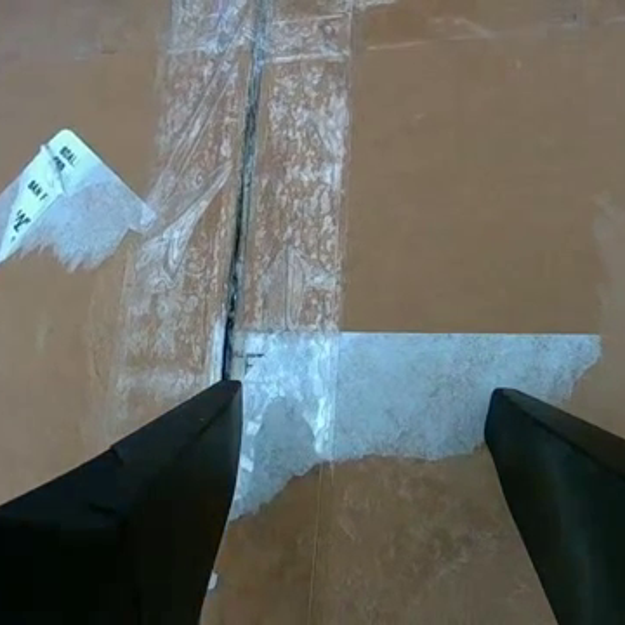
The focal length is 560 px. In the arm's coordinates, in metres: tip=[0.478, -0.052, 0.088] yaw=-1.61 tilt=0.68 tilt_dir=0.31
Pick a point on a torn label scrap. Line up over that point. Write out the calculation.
Torn label scrap: at (52, 205)
Where the gripper would land: (377, 421)
Error right in the image ≈ -0.076 m
Error up in the image ≈ 0.054 m
Image right, in the arm's axes = (cos(yaw), sin(yaw)) = (cos(-1.61), sin(-1.61)) = (-0.039, -0.999)
Image up, in the arm's axes = (-sin(yaw), cos(yaw)) = (0.999, -0.039)
Move = error right × image right + error up × image up = -0.076 × (-0.039, -0.999) + 0.054 × (0.999, -0.039) = (0.057, 0.074) m
New position = tip + move = (0.478, -0.052) + (0.057, 0.074) = (0.535, 0.022) m
Length of the move = √(0.057² + 0.074²) = 0.093 m
Lined up to begin with (within 0.02 m)? 0.093 ≥ 0.02, so no
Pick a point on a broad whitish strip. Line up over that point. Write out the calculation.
Broad whitish strip: at (424, 398)
Where the gripper would land: (377, 421)
Error right in the image ≈ 0.010 m
Error up in the image ≈ 0.004 m
Image right, in the arm's axes = (cos(yaw), sin(yaw)) = (cos(-1.61), sin(-1.61)) = (-0.039, -0.999)
Image up, in the arm's axes = (-sin(yaw), cos(yaw)) = (0.999, -0.039)
Move = error right × image right + error up × image up = 0.010 × (-0.039, -0.999) + 0.004 × (0.999, -0.039) = (0.004, -0.010) m
New position = tip + move = (0.478, -0.052) + (0.004, -0.010) = (0.482, -0.062) m
Length of the move = √(0.004² + (-0.010)²) = 0.011 m
Lined up to begin with (within 0.02 m)? 0.011 < 0.02, so yes
